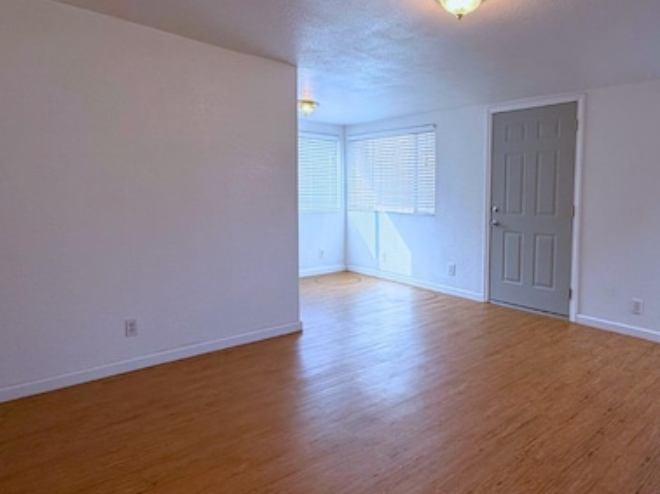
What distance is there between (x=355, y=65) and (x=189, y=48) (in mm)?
1212

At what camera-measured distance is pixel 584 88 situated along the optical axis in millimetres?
3671

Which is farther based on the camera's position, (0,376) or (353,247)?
(353,247)

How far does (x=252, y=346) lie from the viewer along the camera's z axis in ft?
12.1

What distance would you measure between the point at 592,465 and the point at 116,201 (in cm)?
314

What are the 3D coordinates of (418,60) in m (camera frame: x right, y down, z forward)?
(0.70, -1.44, 3.21)

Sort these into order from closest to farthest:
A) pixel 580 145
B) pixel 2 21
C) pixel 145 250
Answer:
pixel 2 21 < pixel 145 250 < pixel 580 145

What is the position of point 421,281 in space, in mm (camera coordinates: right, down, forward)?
(1260, 451, 5614)

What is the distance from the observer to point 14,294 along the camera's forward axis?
2.82 meters

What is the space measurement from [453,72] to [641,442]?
2915 millimetres

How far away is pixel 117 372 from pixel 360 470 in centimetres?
194

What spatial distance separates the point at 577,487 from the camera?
1.77 m

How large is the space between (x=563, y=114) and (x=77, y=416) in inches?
175

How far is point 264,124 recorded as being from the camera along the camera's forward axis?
364cm

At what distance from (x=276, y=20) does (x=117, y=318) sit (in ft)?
7.20

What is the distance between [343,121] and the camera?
621cm

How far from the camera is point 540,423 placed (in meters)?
2.27

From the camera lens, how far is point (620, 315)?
12.0 feet

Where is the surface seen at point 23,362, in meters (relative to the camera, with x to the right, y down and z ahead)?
(-1.75, 0.67, 2.89)

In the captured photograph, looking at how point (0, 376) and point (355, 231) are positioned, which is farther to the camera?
point (355, 231)

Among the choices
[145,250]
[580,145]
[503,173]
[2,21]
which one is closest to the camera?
[2,21]

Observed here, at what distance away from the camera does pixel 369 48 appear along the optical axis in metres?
3.02

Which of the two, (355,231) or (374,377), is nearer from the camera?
(374,377)
